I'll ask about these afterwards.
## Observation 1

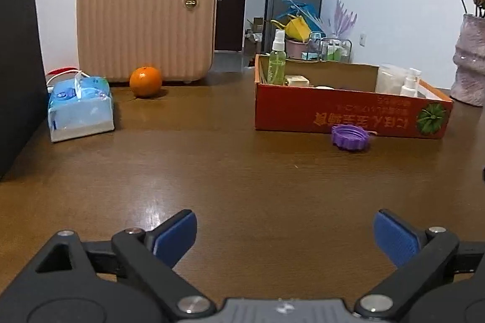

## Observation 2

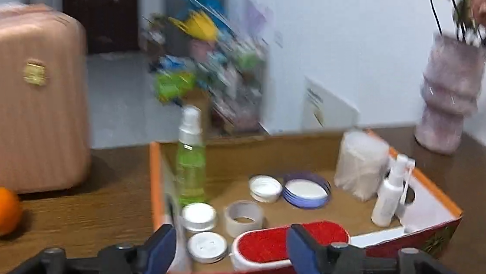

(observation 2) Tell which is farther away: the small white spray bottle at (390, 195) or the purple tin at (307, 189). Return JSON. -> {"answer": "purple tin"}
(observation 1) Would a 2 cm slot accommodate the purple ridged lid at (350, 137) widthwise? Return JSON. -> {"answer": false}
